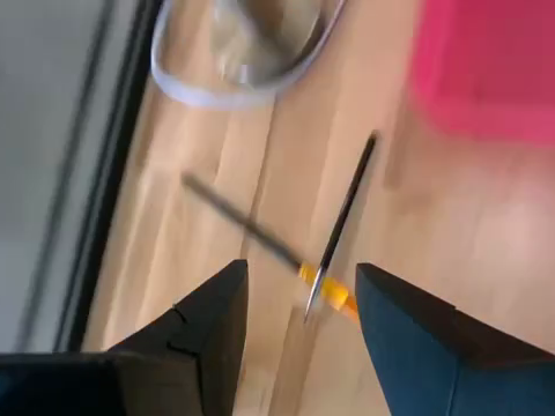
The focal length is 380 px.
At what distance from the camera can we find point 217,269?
0.972 ft

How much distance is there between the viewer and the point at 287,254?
10.89 inches

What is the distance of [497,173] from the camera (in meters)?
0.238

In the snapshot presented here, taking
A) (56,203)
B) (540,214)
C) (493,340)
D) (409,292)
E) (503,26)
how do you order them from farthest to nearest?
1. (56,203)
2. (503,26)
3. (540,214)
4. (409,292)
5. (493,340)

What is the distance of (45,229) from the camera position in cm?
39.0

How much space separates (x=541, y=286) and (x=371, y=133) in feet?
0.461

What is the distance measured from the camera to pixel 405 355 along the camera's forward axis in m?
0.076

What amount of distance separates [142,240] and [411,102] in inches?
9.55

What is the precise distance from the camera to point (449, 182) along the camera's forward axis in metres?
0.247

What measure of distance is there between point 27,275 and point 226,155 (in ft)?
0.886

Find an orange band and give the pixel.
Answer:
(326,296)

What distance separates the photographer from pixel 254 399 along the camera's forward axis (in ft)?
0.893

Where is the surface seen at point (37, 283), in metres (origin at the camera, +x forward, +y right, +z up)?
(0.385, -0.254, -0.080)

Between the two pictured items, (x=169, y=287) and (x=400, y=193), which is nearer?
(x=400, y=193)

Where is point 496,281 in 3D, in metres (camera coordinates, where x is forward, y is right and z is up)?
(0.230, 0.133, -0.045)

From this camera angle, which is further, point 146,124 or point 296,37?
point 146,124

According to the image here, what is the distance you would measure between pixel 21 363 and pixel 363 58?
287 mm

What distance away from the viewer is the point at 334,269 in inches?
10.42
